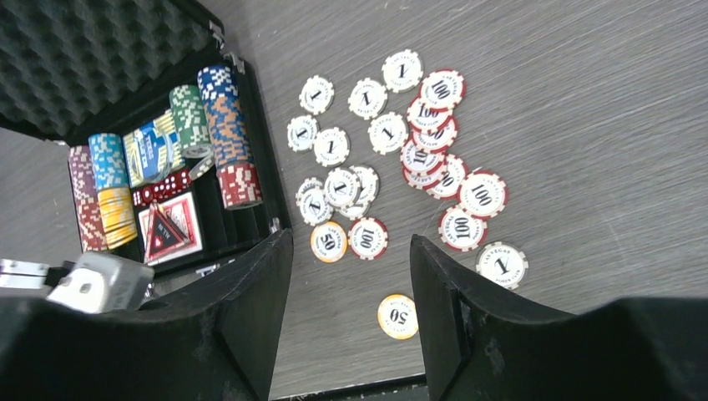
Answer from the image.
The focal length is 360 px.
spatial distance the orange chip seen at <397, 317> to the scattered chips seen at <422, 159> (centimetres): 14.4
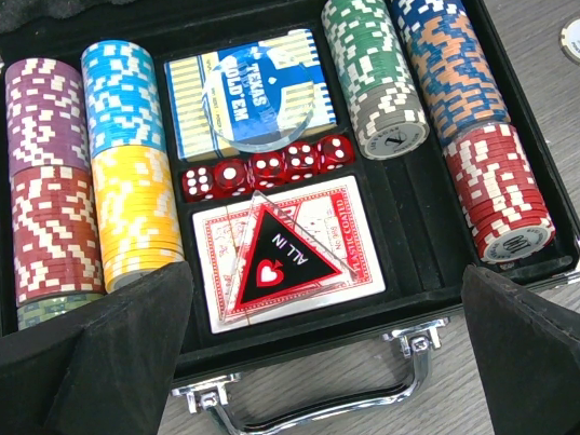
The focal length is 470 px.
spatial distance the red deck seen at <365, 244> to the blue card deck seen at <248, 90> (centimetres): 11.0
